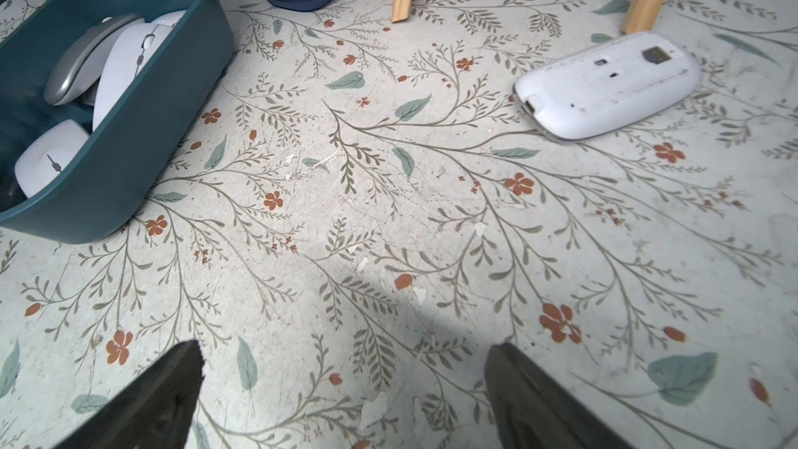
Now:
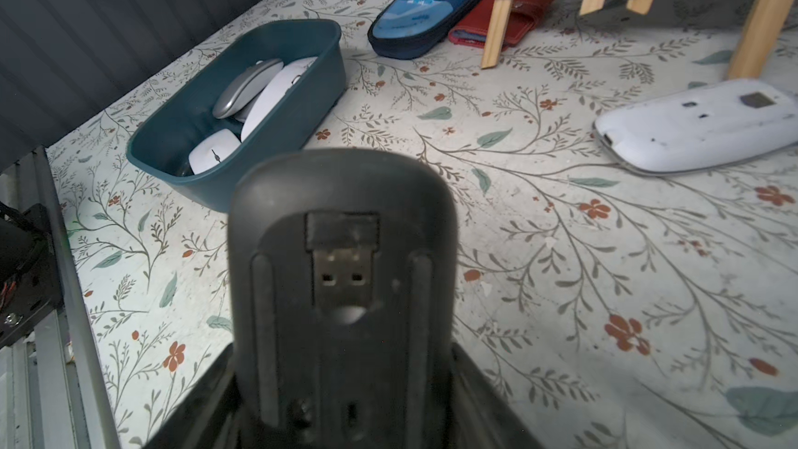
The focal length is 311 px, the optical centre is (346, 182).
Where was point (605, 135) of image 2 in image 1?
[527, 102]
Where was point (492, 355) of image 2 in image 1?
[433, 375]
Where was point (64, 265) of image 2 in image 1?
out of view
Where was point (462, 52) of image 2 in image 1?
[370, 1]
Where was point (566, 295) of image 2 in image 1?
[501, 289]
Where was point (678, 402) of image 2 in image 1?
[609, 388]
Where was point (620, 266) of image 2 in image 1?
[547, 247]
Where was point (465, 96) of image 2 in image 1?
[377, 57]
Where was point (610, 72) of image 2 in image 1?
[522, 24]
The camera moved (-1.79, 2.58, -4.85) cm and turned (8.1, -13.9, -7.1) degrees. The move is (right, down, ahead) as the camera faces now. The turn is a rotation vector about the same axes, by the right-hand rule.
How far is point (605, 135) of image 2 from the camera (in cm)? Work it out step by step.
In image 1: (527, 102)
Lens distortion: small
With the camera's turn undone = (527, 102) rotated by (-8.1, 13.9, 7.1) degrees = (649, 168)
Shift in x = 649 - 605 = 44 px
Pixels from centre = 649 - 346 = 303 px
Depth = (focal length · move right - pixels from centre · move ahead) / shift = (311 · (-1.79) - 303 · (-4.85)) / 44 = (-556.69 - (-1469.55)) / 44 = 912.86 / 44 = 20.7 cm
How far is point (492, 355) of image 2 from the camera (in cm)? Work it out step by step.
In image 1: (433, 375)
Lens distortion: small, but non-square pixels can throw off triangulation
Depth by eye ≈ 17.6 cm
